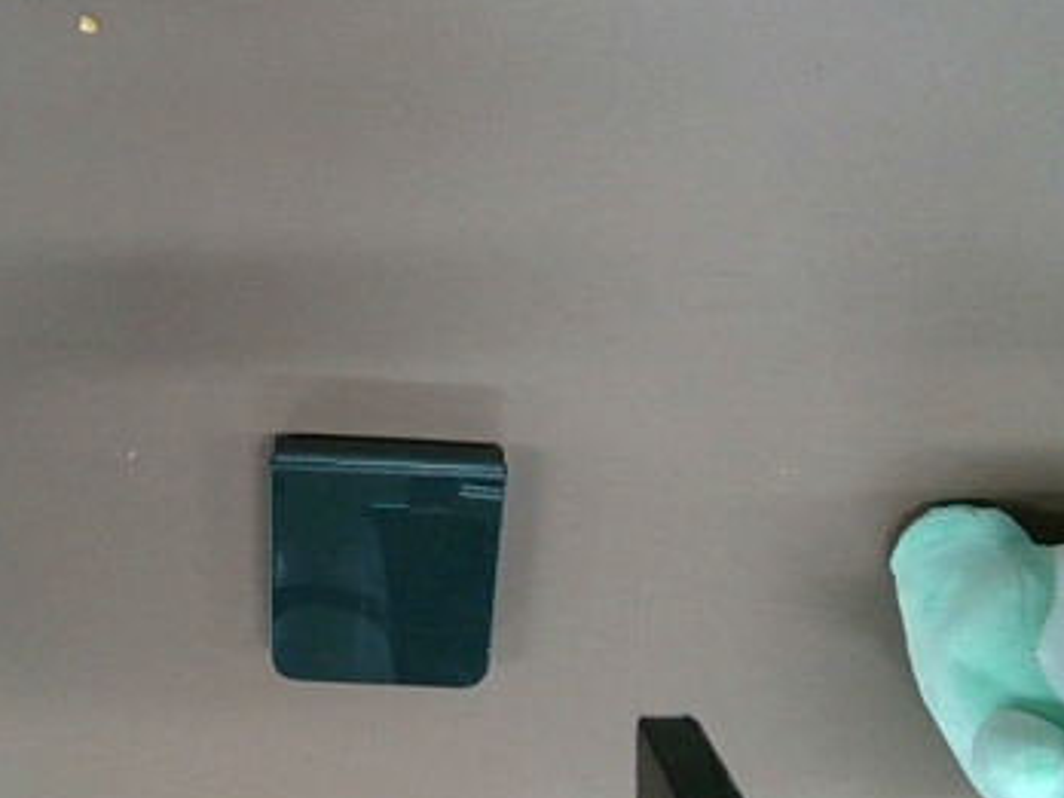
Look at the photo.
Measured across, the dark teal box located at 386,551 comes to 7.0 cm.
